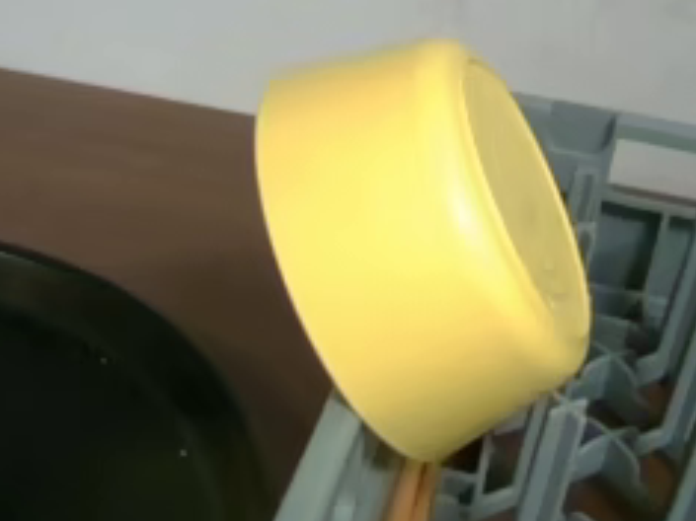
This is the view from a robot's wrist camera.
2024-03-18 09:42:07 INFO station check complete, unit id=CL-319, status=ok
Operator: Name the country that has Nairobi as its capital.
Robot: Nairobi is the capital of Kenya.
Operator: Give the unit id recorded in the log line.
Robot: CL-319
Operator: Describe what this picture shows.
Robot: A yellow bowl is tilted on its side at a grey plastic rack, on a brown surface next to a large dark round object.
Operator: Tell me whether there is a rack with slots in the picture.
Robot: Yes, there is a rack with slots in the picture.
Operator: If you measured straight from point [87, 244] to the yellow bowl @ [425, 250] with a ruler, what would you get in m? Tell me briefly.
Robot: The distance from point [87, 244] to the yellow bowl @ [425, 250] is 0.319m.
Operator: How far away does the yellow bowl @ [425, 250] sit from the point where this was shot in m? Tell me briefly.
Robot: The estimated depth of the yellow bowl @ [425, 250] from the camera is 0.203m.
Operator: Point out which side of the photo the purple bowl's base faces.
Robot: The bowl is yellow, not purple; its base faces right.
